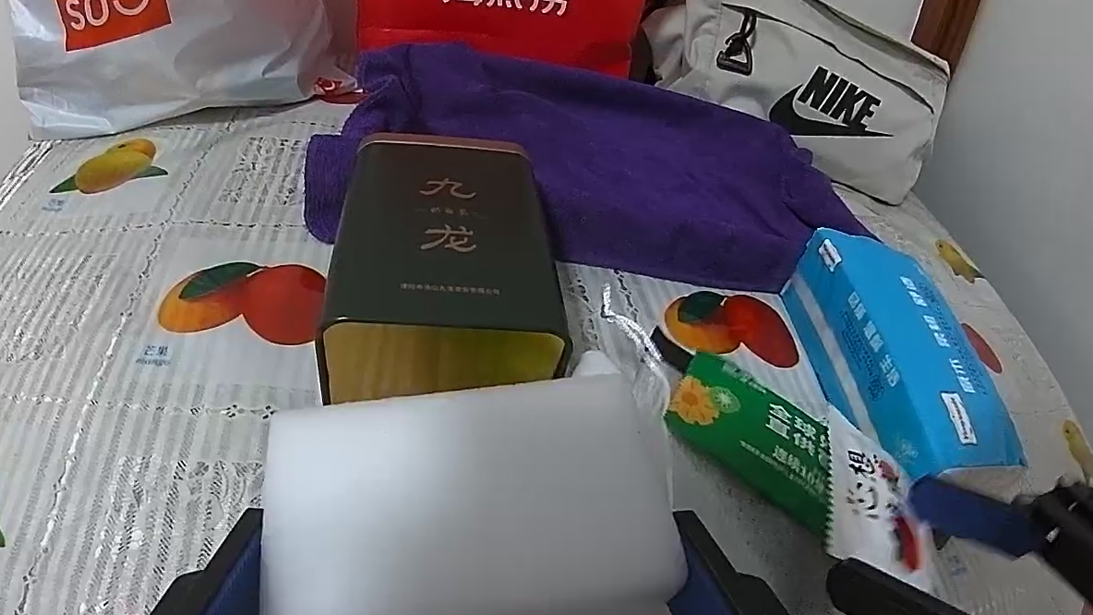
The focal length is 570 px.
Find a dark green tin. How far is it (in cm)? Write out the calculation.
Location: (443, 262)
Opposite edges: (328, 272), (550, 248)
Size in the image = √((550 - 328)² + (272 - 248)²) = 223 px
Physical size ≈ 7.7 cm
Distance from the camera = focal length × physical size / size in the image = 570 × 7.7 / 223 = 19.7 cm
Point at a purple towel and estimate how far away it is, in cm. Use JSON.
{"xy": [618, 161], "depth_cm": 37.0}
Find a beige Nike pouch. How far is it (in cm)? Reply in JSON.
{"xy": [803, 96], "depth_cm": 39.6}
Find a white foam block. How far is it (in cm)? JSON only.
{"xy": [471, 521], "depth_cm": 10.1}
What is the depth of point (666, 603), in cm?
10.3
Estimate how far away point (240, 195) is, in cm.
29.9
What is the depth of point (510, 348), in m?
0.176
